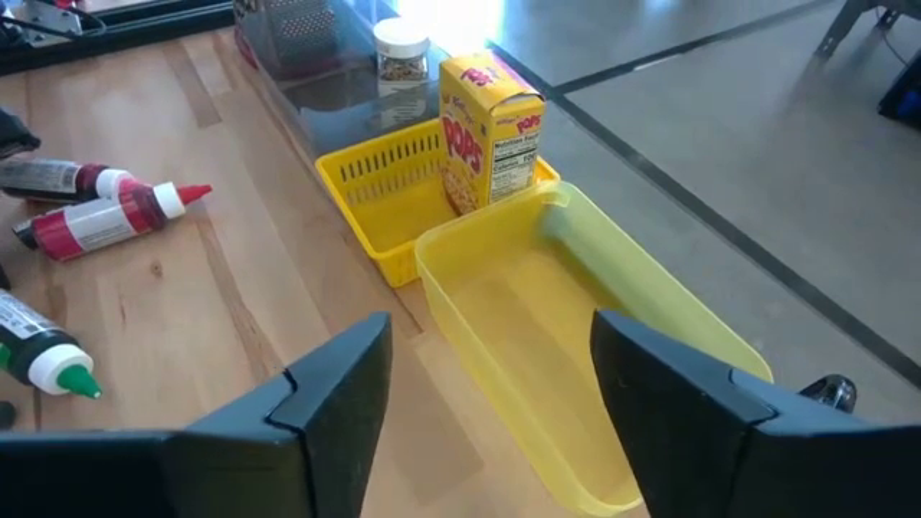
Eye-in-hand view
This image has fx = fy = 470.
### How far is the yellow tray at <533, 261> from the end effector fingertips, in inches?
10.2 in, roughly.

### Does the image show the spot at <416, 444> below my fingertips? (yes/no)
Yes.

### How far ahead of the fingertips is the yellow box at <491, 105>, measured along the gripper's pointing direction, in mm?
Close to 200 mm.

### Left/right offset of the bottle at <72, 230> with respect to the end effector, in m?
Looks like 0.293 m left.

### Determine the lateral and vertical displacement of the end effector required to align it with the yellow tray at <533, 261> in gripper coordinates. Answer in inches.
The gripper should go 1.9 in right and 3.0 in down.

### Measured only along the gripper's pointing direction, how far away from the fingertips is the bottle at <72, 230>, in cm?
Approx. 22.6 cm.

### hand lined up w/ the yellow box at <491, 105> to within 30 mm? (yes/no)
no

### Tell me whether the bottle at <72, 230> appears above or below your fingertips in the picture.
In the picture, the bottle at <72, 230> is above the fingertips.

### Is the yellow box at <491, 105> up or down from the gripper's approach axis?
In gripper coordinates, pointing straight at the yellow box at <491, 105> requires the gripper to move up.

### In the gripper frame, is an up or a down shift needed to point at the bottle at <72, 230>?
For pointing at the bottle at <72, 230>, the required vertical shift in gripper coordinates is down.

